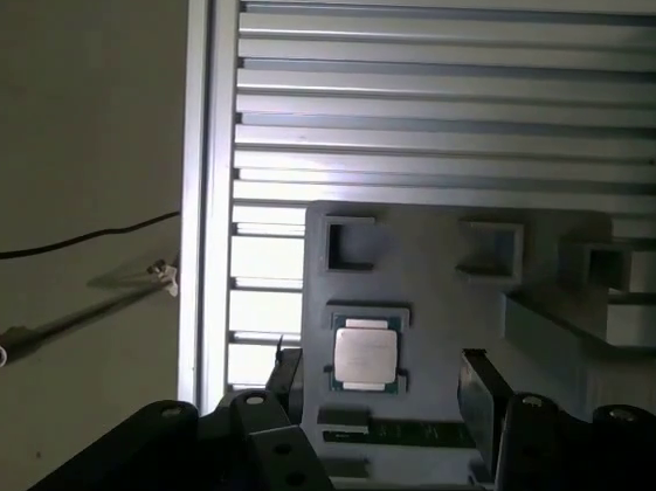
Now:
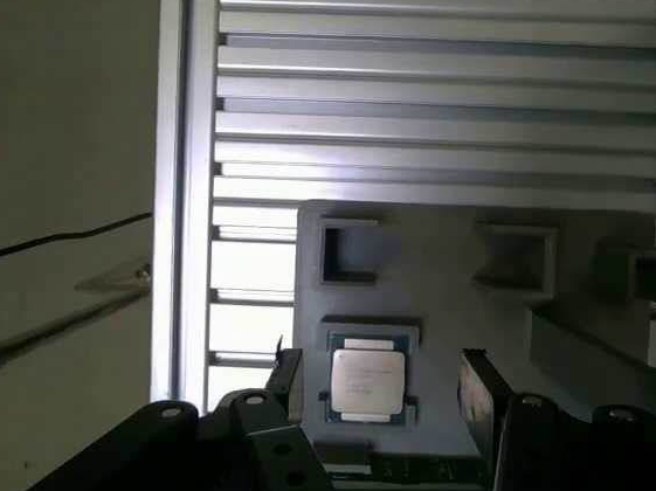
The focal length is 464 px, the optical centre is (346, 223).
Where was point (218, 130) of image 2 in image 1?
[237, 140]
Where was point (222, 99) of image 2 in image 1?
[241, 114]
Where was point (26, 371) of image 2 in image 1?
[38, 364]
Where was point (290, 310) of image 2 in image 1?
[299, 295]
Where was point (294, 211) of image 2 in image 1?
[302, 210]
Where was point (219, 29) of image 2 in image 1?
[238, 54]
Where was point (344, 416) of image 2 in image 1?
[345, 385]
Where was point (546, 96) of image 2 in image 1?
[519, 112]
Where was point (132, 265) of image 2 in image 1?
[145, 262]
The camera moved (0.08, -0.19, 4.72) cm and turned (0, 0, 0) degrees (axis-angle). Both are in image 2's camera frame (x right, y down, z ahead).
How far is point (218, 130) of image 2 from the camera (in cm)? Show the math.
Match in image 1: (237, 140)
Lens distortion: small
With the camera's turn undone = (237, 140) rotated by (0, 0, 0) degrees = (237, 140)
Disparity in x = 237 − 218 = 19 px
Pixels from centre = 237 − 346 = -109 px
Depth = (focal length × move right − pixels from centre × move ahead) ÷ disparity = (464 × 0.08 − (-109) × 4.72) ÷ 19 = (37.12 − (-514.48)) ÷ 19 = 551.6 ÷ 19 = 29.0 cm
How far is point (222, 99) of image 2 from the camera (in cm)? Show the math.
Match in image 1: (241, 114)
Lens distortion: small
With the camera's turn undone = (241, 114) rotated by (0, 0, 0) degrees = (241, 114)
Disparity in x = 241 − 222 = 19 px
Pixels from centre = 241 − 346 = -105 px
Depth = (focal length × move right − pixels from centre × move ahead) ÷ disparity = (464 × 0.08 − (-105) × 4.72) ÷ 19 = (37.12 − (-495.6)) ÷ 19 = 532.72 ÷ 19 = 28.0 cm
